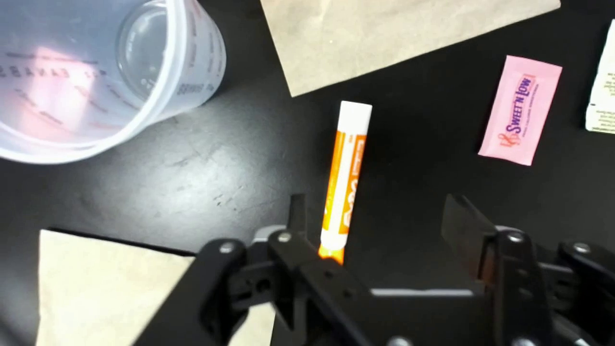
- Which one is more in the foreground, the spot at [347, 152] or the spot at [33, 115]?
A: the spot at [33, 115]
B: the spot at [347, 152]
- A
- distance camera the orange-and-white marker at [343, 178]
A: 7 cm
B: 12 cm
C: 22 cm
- C
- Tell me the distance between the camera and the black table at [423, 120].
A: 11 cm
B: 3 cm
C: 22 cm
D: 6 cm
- C
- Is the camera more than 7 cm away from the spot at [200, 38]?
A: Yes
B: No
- A
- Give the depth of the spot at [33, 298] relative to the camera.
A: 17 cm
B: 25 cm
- B
